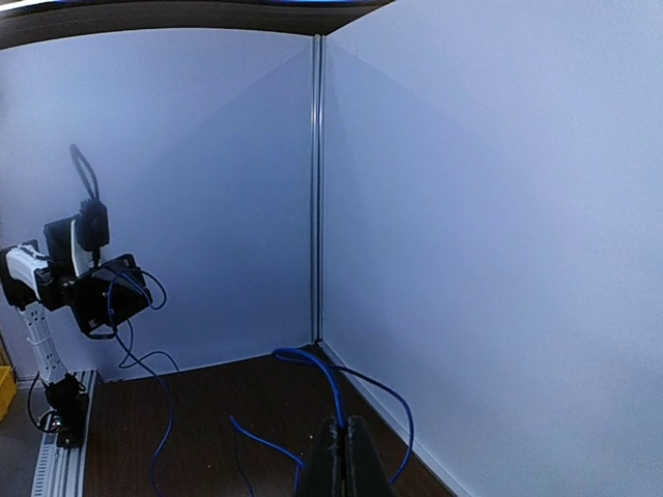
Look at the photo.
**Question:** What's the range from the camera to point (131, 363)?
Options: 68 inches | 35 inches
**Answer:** 35 inches

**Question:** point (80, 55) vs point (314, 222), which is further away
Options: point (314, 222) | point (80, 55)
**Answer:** point (314, 222)

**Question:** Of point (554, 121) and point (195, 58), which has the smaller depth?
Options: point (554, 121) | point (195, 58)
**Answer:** point (554, 121)

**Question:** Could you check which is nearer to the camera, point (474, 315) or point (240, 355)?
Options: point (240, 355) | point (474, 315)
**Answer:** point (474, 315)

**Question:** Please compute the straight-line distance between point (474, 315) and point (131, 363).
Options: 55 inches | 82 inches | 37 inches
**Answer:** 37 inches

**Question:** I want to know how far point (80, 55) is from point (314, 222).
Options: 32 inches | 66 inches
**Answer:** 32 inches

